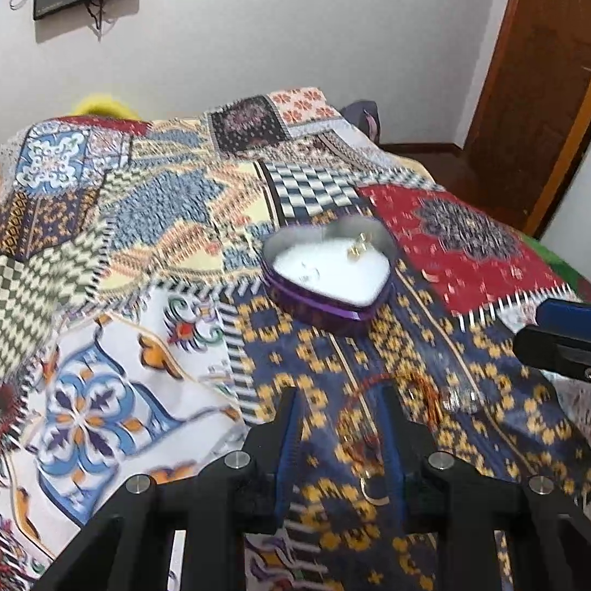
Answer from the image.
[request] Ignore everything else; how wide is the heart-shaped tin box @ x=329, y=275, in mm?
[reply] 90 mm
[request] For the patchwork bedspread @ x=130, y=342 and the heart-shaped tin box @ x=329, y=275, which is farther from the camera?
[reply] the heart-shaped tin box
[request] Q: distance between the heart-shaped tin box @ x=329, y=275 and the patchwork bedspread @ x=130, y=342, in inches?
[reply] 5.8 in
